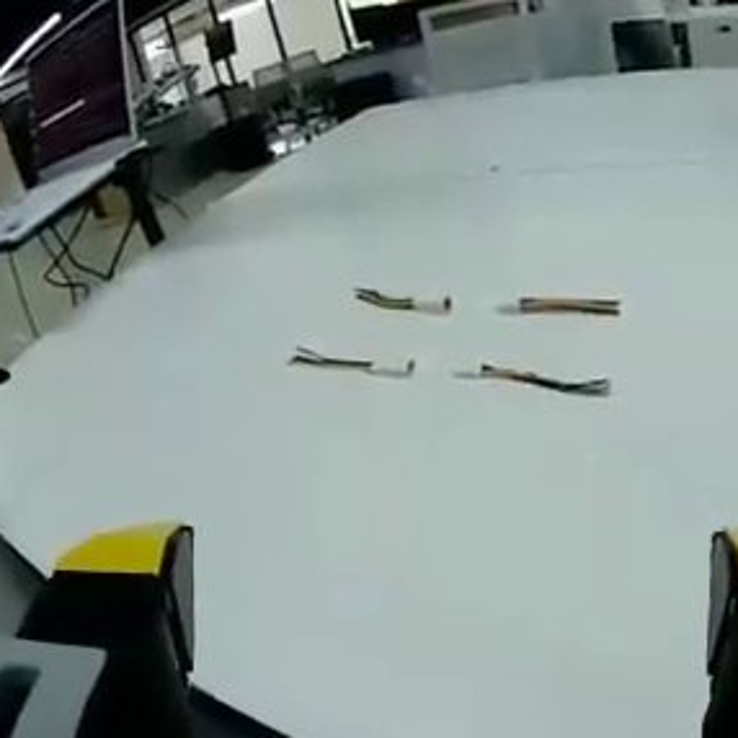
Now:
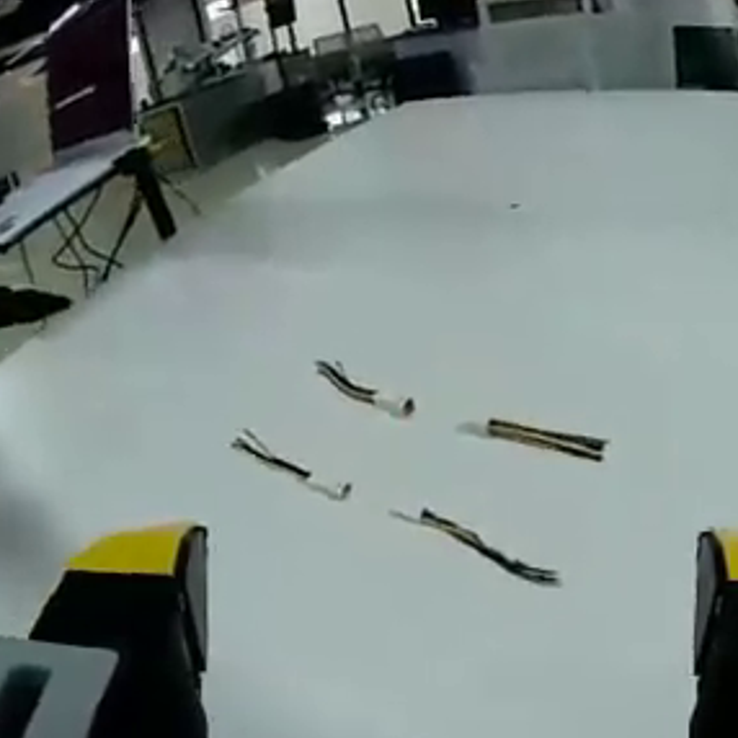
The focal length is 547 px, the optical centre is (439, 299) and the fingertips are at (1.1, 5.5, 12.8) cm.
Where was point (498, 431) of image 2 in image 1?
[529, 306]
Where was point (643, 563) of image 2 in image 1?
[672, 373]
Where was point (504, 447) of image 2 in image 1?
[535, 318]
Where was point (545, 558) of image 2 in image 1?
[594, 375]
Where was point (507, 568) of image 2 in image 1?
[562, 391]
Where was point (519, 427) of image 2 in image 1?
[546, 299]
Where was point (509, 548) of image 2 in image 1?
[562, 376]
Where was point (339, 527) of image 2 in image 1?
[408, 394]
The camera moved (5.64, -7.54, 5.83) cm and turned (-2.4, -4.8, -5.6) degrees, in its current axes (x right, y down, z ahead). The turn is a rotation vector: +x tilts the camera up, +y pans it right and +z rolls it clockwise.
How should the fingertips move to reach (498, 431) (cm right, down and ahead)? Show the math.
Match in image 1: (529, 306)
Lens distortion: small
Corrected for the turn = (529, 306) rotated by (2.4, 4.8, 5.6) degrees = (577, 294)
Shift in y = 294 - 431 = -137 px
Pixels from centre = 294 - 299 = -5 px
Depth = (focal length · move down - pixels from centre · move ahead) / shift = (547 · (-7.54) - (-5) · 5.83) / (-137) = (-4124.38 - (-29.15)) / (-137) = -4095.23 / (-137) = 29.9 cm
Right of the camera ≈ 3.3 cm
Down from the camera ≈ 7.4 cm
From the fingertips = (right, down, depth) - fingertips = (3.3, 7.4, 29.9) - (1.1, 5.5, 12.8) = (2.2, 1.9, 17.1) cm
If I closed now, would that point be between the fingertips? no
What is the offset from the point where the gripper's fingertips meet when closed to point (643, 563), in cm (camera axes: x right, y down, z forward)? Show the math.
Match in image 1: (672, 373)
Lens distortion: too large to triangulate
Estimated depth ≈ 20.7 cm
Right of the camera ≈ 8.9 cm
Down from the camera ≈ 11.6 cm
From the fingertips = (right, down, depth) - fingertips = (8.9, 11.6, 20.7) - (1.1, 5.5, 12.8) = (7.8, 6.1, 7.9) cm
If I closed now, would that point be between the fingertips? no
